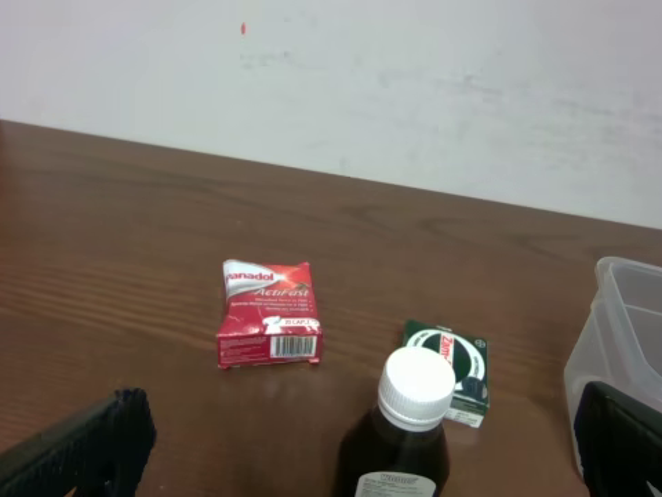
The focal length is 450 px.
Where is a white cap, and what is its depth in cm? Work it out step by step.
Position in the image: (415, 388)
Endpoints: (406, 430), (426, 349)
Apparent size = √((426 − 406)² + (430 − 349)²) = 83 px
True size ≈ 3.3 cm
Depth = focal length × true size ÷ apparent size = 450 × 3.3 ÷ 83 = 17.9 cm
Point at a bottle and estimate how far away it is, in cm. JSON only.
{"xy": [395, 450], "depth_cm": 18.5}
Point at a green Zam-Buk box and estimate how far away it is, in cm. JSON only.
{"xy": [462, 349], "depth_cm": 31.7}
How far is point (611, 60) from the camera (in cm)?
49.7
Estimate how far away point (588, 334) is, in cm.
30.0
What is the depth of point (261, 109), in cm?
57.3
